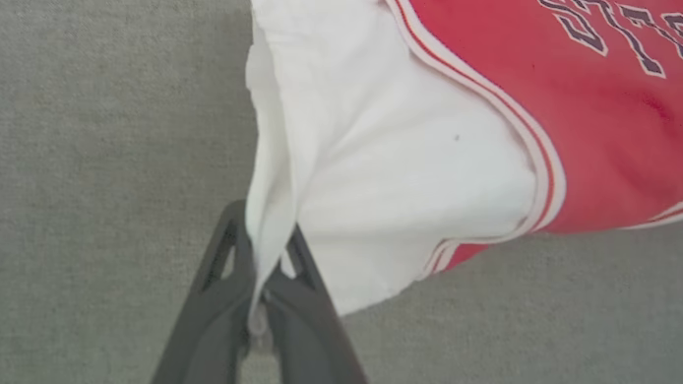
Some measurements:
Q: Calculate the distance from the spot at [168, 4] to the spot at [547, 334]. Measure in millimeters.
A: about 252 mm
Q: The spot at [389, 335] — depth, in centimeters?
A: about 24.4 cm
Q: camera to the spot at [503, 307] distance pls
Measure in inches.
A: about 10.3 in
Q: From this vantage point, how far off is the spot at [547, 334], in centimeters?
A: about 26.8 cm
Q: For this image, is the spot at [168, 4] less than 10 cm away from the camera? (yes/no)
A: no
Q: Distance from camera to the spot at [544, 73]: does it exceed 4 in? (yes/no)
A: yes
